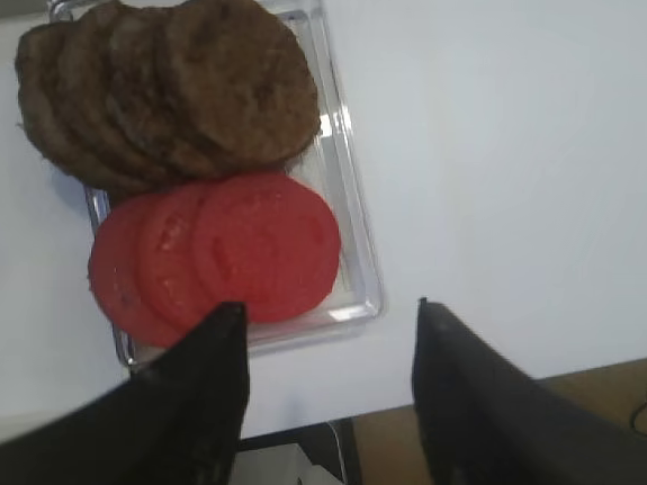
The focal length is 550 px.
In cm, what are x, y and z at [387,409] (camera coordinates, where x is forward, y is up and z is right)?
(31.5, -9.5, 3.7)

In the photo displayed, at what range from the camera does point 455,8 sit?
12.46 inches

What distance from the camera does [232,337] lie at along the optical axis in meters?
0.104

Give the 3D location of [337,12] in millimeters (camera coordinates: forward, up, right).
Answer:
(317, 133, 8)

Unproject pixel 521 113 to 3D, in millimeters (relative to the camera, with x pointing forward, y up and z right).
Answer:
(316, 75, 115)

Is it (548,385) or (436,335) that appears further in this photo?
(548,385)

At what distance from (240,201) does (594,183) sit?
202 millimetres

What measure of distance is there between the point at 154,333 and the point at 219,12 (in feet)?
0.521

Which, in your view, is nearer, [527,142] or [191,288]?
[191,288]

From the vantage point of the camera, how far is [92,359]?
31.3 centimetres

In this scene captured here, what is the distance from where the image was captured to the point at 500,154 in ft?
1.036

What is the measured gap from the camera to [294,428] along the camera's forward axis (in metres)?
0.323

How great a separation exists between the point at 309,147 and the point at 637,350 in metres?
0.219

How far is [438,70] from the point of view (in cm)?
31.6

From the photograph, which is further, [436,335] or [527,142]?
[527,142]

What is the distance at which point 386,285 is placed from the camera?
0.316 m

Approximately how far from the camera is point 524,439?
0.214 ft

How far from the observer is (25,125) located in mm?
245

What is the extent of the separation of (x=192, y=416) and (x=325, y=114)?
255mm

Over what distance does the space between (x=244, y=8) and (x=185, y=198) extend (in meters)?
0.101

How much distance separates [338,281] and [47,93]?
17.1cm

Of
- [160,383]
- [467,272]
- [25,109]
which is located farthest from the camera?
[467,272]

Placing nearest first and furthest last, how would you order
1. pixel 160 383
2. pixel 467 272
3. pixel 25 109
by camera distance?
1. pixel 160 383
2. pixel 25 109
3. pixel 467 272
